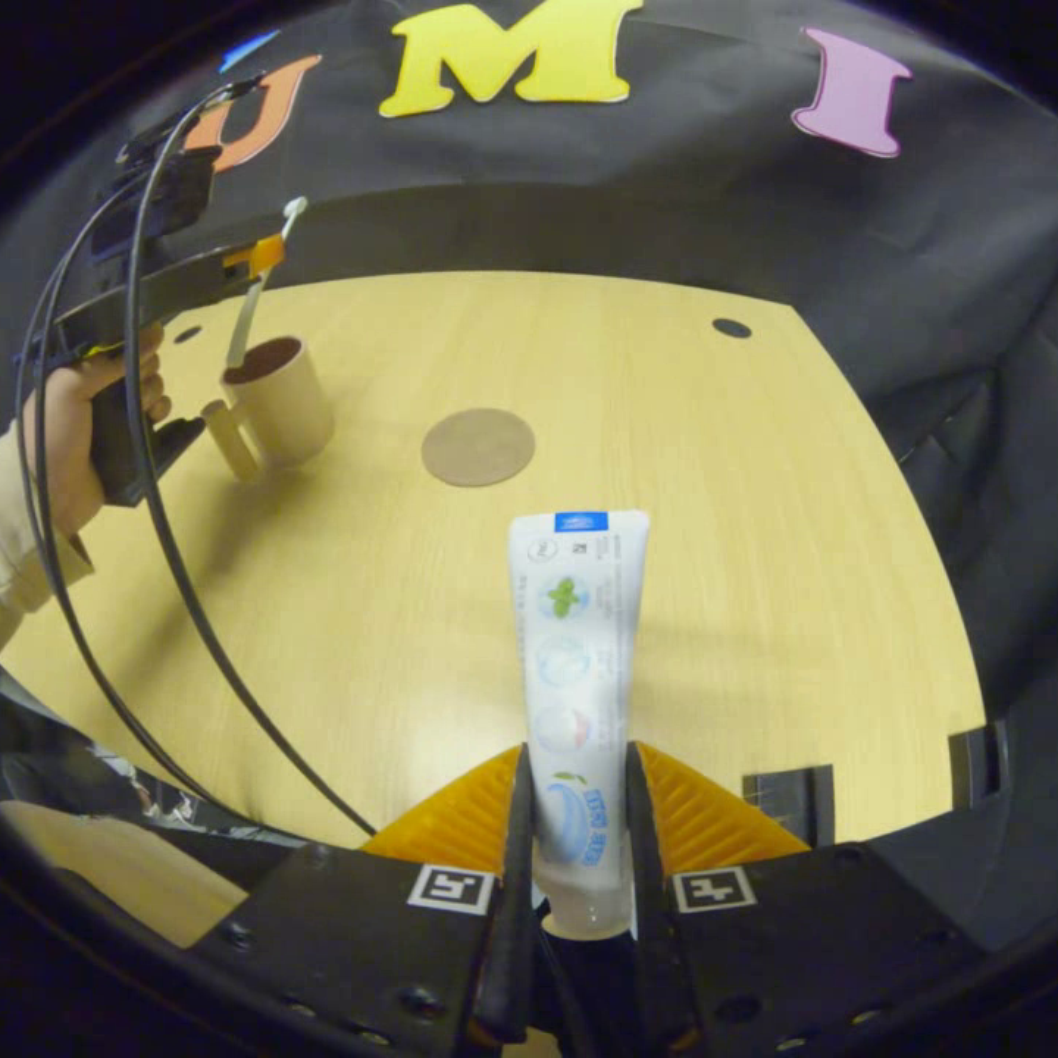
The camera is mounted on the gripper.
**Suppose a caption reads 'the white toothpaste tube appears on the right side of the tan cup'. Is the caption correct?**
yes

**If you listed the objects in the order a Hebrew reader scans a line, which comes last, the tan cup or the white toothpaste tube?**
the tan cup

**A shout from the camera bounces off each object. Which of the white toothpaste tube or the tan cup sends its echo back slower?**
the tan cup

**If you cropped rows off the bottom of the photo one at a time, which of the tan cup or the white toothpaste tube would disappear first?**
the white toothpaste tube

**With only the camera's flash lighting them and equally reflective surfaces, which should I tell someone will look brighter, the tan cup or the white toothpaste tube?**
the white toothpaste tube

